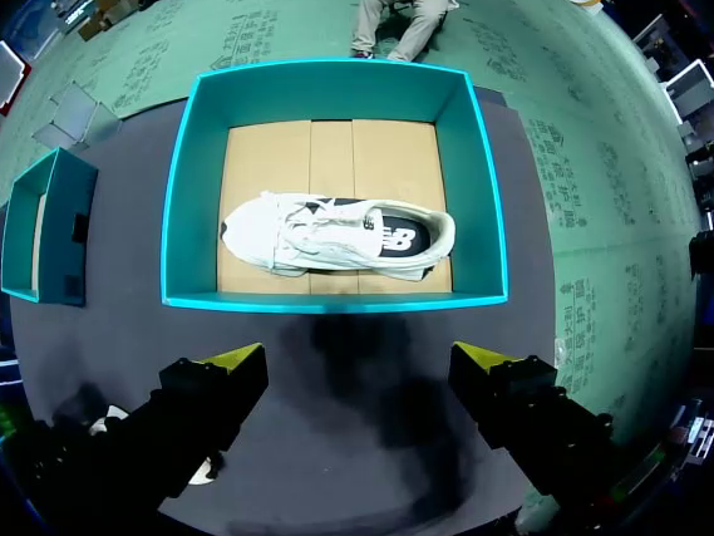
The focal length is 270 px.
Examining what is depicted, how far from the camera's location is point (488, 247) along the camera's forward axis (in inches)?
11.02

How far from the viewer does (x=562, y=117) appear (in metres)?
1.35

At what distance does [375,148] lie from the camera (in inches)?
15.25

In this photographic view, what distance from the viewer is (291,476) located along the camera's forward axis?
0.35 m

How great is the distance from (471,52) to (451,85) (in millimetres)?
1803

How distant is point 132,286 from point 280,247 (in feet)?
1.07

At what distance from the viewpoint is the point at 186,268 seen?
270 mm

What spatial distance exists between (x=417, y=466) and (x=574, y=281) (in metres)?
1.55

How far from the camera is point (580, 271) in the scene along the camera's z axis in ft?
4.14

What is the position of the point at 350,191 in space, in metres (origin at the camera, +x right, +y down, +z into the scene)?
(-0.009, -0.113, 0.381)

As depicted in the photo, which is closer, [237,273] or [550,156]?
[237,273]

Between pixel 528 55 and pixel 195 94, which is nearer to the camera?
pixel 195 94

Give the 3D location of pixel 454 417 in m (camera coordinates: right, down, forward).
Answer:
(0.163, 0.254, 0.376)

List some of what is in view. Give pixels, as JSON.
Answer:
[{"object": "teal shoebox", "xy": [329, 300]}]

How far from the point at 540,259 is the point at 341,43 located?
1.70m

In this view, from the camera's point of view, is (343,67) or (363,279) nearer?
(343,67)

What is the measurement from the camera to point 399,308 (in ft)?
0.79

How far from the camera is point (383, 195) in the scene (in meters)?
0.38
